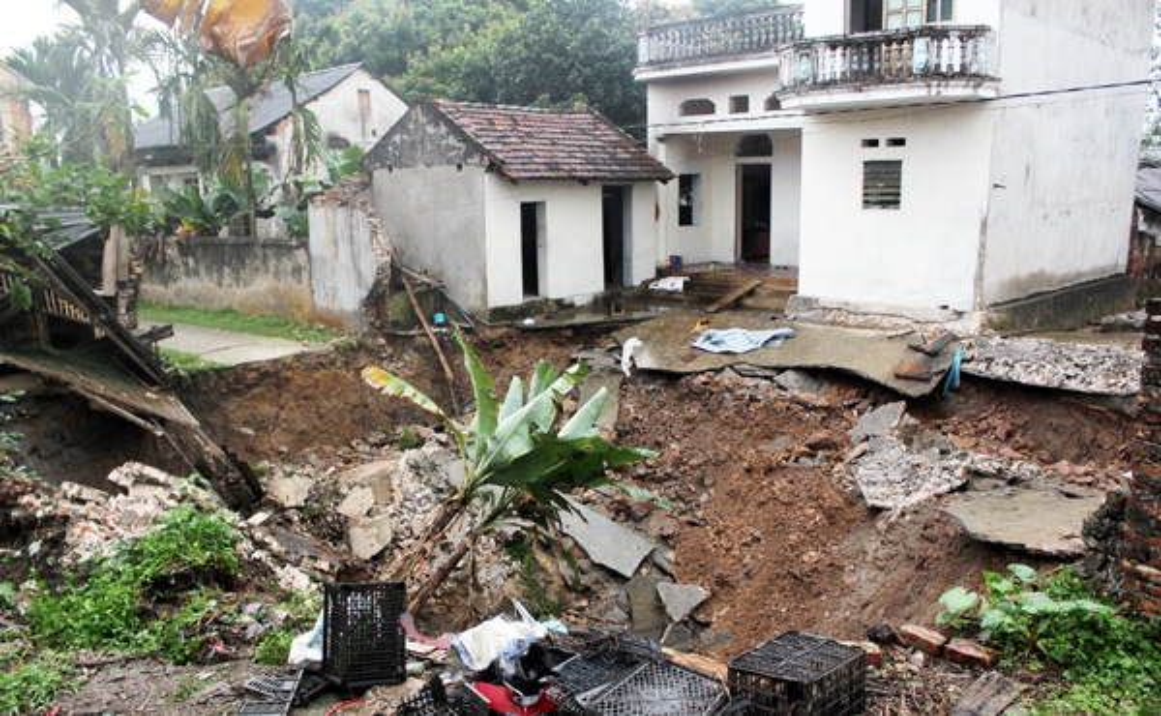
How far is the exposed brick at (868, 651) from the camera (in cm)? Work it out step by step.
Edge pixels: (847, 640), (877, 666)
Actual size ≈ 26.9 cm
Size in the image = √((877 - 847)² + (666 - 640)²) = 40 px
Focal length ≈ 910 px
Distance from the camera = focal length × actual size / size in the image = 910 × 26.9 / 40 = 612.0 cm
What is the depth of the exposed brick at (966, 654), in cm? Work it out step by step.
Edge pixels: (943, 647), (996, 657)
Actual size ≈ 35.9 cm
Size in the image = √((996 - 943)² + (657 - 647)²) = 54 px
Distance from the camera = focal length × actual size / size in the image = 910 × 35.9 / 54 = 605.0 cm
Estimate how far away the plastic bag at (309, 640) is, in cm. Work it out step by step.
Edge pixels: (319, 612), (318, 666)
Actual size ≈ 35.5 cm
Size in the image = √((319 - 318)² + (666 - 612)²) = 54 px
Distance from the camera = focal length × actual size / size in the image = 910 × 35.5 / 54 = 598.2 cm
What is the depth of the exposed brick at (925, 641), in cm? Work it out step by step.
Edge pixels: (898, 627), (943, 647)
Actual size ≈ 35.3 cm
Size in the image = √((943 - 898)² + (647 - 627)²) = 49 px
Distance from the camera = focal length × actual size / size in the image = 910 × 35.3 / 49 = 655.6 cm
